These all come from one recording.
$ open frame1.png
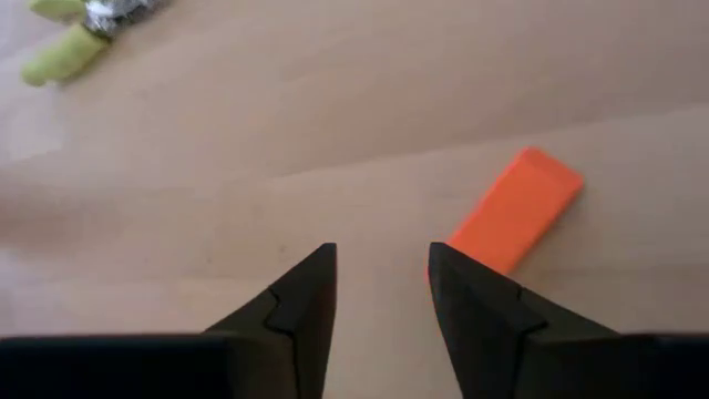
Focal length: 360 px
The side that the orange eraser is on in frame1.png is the right.
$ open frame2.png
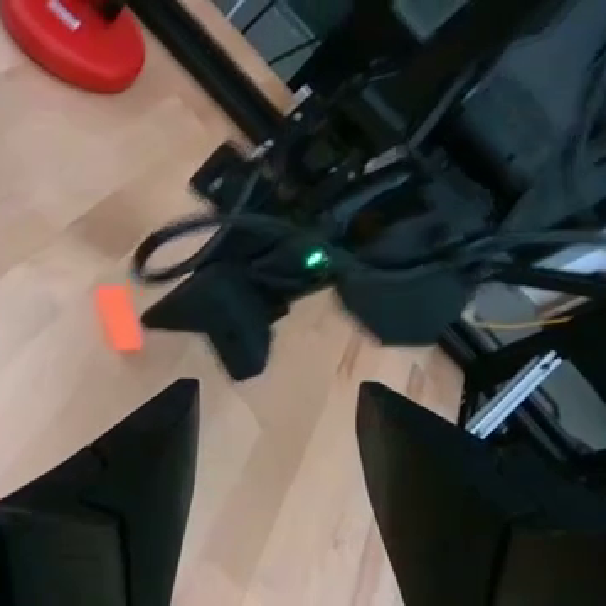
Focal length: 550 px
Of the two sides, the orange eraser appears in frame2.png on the left.
